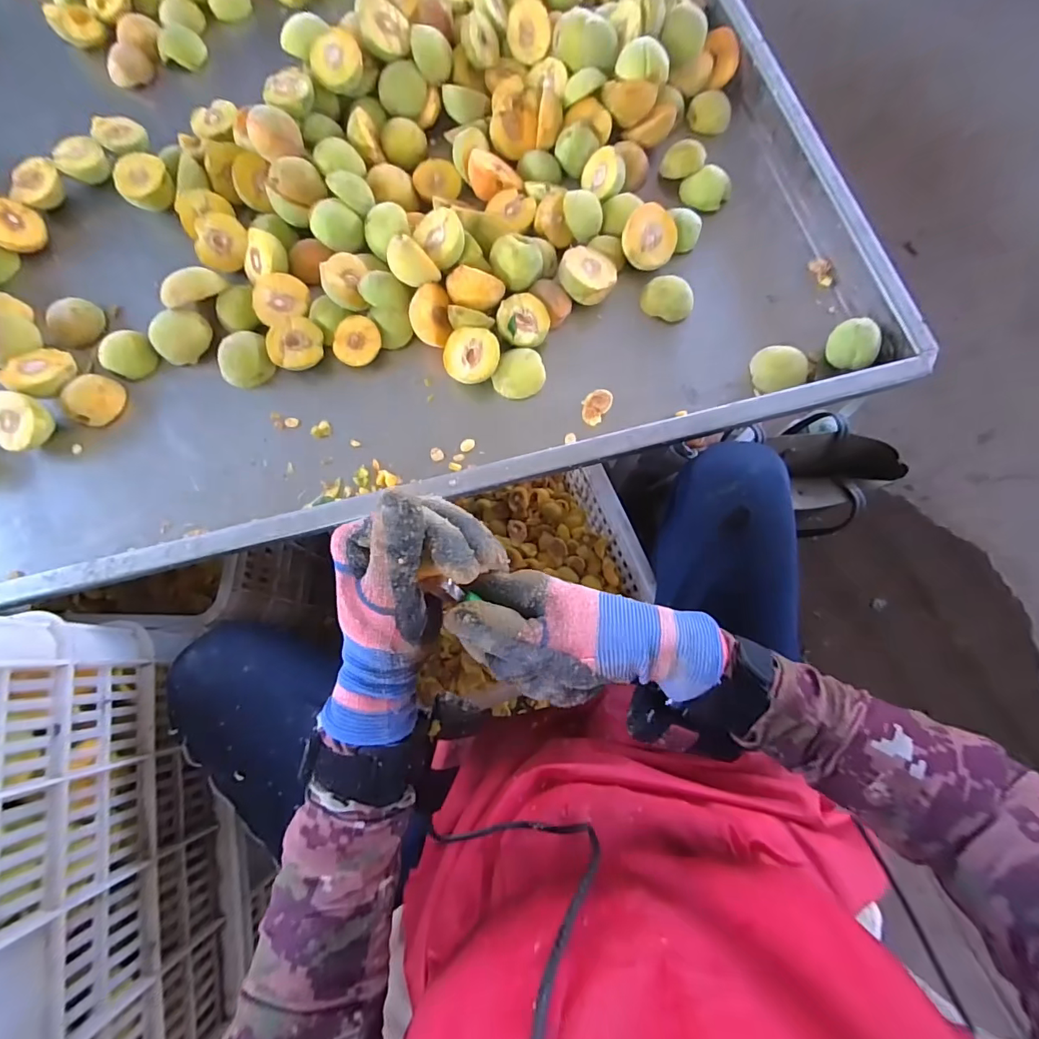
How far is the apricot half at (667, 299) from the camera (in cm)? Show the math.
Edge pixels: (639, 300), (694, 299)
Physical size ~ 6.1 cm
Apparent size = sqrt((694 - 639)**2 + (300 - 299)**2) = 55 px
Focal length ~ 480 px
Distance = focal length * physical size / apparent size = 480 * 6.1 / 55 = 53.2 cm
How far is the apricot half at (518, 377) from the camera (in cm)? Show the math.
Edge pixels: (491, 378), (546, 378)
Physical size ~ 5.8 cm
Apparent size = 546 - 491 = 55 px
Distance = focal length * physical size / apparent size = 480 * 5.8 / 55 = 50.6 cm
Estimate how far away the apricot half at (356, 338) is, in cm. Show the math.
Edge pixels: (356, 314), (356, 368)
Physical size ~ 5.8 cm
Apparent size = 368 - 314 = 54 px
Distance = focal length * physical size / apparent size = 480 * 5.8 / 54 = 51.6 cm
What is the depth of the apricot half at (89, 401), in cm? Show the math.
Edge pixels: (60, 400), (128, 400)
Physical size ~ 7.1 cm
Apparent size = 128 - 60 = 68 px
Distance = focal length * physical size / apparent size = 480 * 7.1 / 68 = 50.1 cm
